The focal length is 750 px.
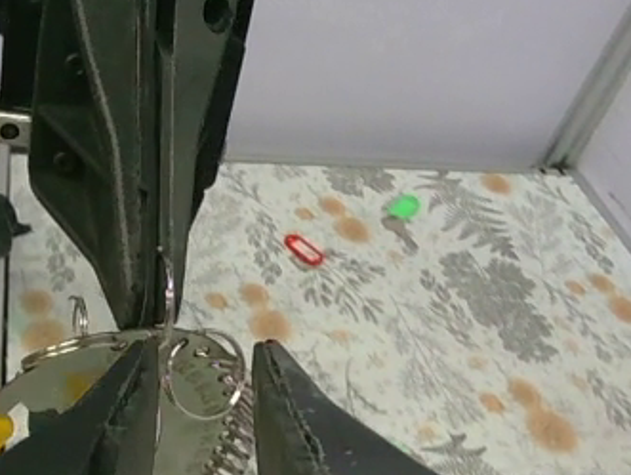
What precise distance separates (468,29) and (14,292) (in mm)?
592

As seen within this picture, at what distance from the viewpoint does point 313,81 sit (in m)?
0.892

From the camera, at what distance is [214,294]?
693 millimetres

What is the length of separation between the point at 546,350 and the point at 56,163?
0.639 metres

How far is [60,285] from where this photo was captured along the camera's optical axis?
2.128 ft

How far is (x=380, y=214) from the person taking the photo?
33.52 inches

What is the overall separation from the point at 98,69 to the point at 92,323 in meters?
0.487

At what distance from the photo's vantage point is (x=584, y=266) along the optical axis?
88.3 cm

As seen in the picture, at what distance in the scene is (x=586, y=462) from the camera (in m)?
0.671

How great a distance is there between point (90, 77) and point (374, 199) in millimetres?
703

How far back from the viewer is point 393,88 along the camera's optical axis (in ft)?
3.053

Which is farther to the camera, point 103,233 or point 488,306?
point 488,306

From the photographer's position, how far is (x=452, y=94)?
0.963 metres

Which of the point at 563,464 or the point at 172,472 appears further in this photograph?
the point at 563,464

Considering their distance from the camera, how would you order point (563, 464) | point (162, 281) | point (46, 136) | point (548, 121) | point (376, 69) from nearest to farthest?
point (162, 281) < point (46, 136) < point (563, 464) < point (376, 69) < point (548, 121)

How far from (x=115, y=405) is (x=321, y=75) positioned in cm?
81.7

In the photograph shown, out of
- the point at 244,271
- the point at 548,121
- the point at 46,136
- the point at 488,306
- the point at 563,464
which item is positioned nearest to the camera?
the point at 46,136

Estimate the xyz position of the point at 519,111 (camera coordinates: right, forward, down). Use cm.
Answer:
(25.9, 101.5, -16.2)

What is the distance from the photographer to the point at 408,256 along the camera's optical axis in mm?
810

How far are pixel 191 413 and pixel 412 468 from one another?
10.3cm

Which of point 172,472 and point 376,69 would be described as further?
point 376,69

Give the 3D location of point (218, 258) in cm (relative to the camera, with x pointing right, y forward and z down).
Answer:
(-9.6, 72.8, 2.1)

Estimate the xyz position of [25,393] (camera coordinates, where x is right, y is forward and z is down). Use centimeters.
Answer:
(-6.8, 16.6, 3.7)
